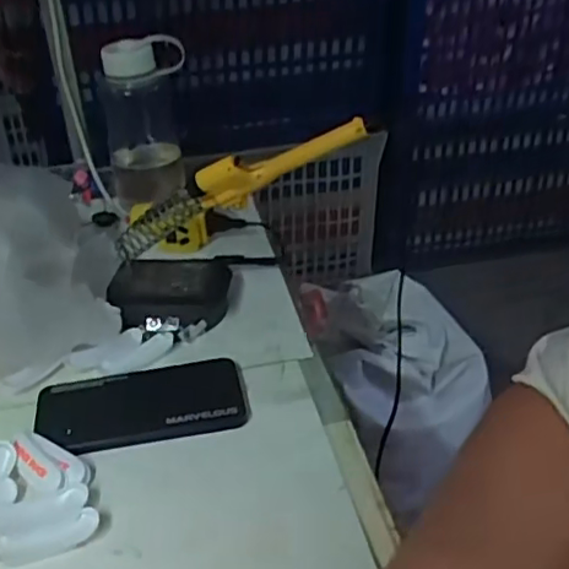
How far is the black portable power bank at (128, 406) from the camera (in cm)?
54.8
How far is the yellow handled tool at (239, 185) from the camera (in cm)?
59.3
